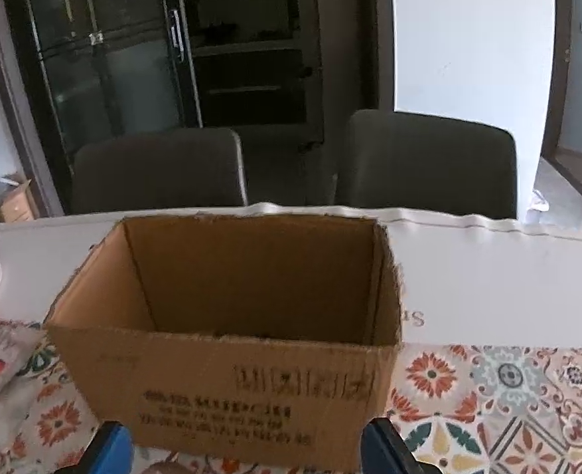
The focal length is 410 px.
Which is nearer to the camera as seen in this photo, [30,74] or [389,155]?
[389,155]

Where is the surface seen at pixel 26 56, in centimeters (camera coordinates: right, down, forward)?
(-108.8, -85.4, 139.1)

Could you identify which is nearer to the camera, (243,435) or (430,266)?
(243,435)

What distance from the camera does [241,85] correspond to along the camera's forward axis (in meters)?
1.749

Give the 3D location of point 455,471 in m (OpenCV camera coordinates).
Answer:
(0.147, 0.188, 0.285)

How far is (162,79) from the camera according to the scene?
4.854ft

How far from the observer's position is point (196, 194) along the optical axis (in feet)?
2.383

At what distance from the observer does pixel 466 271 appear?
52.1 centimetres

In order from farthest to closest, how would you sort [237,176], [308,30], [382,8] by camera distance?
[308,30] → [382,8] → [237,176]

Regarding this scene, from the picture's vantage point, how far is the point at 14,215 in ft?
5.113

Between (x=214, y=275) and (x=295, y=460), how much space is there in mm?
180

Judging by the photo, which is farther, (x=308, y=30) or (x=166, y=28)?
(x=308, y=30)

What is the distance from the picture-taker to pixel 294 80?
1.718 metres

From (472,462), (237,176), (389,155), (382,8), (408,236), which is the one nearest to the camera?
(472,462)

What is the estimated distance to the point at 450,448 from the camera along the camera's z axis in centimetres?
30.5

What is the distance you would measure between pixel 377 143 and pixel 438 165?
0.430 ft

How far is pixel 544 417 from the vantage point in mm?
321

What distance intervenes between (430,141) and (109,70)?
1.299 metres

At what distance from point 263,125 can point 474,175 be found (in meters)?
1.267

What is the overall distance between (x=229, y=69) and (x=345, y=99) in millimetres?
528

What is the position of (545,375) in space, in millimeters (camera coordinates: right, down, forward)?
(283, 132, 365)

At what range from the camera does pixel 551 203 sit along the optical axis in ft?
7.923

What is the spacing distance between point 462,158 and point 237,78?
4.037 feet
